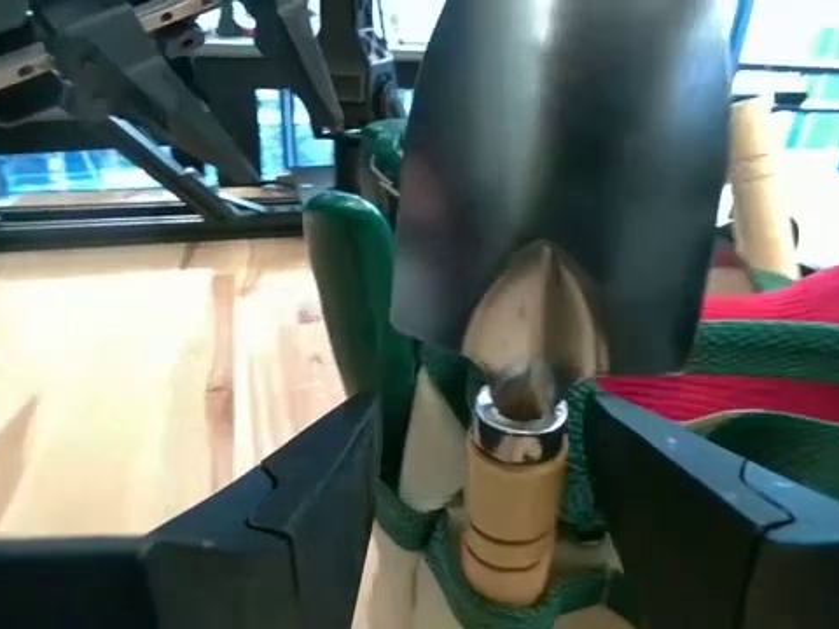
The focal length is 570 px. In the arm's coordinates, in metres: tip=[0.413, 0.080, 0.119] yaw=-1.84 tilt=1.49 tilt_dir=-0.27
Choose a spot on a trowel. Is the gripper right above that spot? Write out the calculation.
Trowel: pixel (558, 175)
Spot straight below the gripper: below the image
Offset right in the image ≈ 0.006 m
Offset up in the image ≈ -0.012 m (measured in the arm's xy plane; from this camera angle, the point appears above the landing spot)
Image right, in the arm's axes = (cos(yaw), sin(yaw)) = (cos(-1.84), sin(-1.84)) = (-0.266, -0.964)
Image up, in the arm's axes = (-sin(yaw), cos(yaw)) = (0.964, -0.266)
Move = offset right × image right + offset up × image up = 0.006 × (-0.266, -0.964) + (-0.012) × (0.964, -0.266) = (-0.013, -0.003) m
Target = tip + move = (0.413, 0.080) + (-0.013, -0.003) = (0.400, 0.077) m
Distance to move = √((-0.013)² + (-0.003)²) = 0.013 m
Lined up (within 0.02 m)? 0.013 < 0.02, so yes
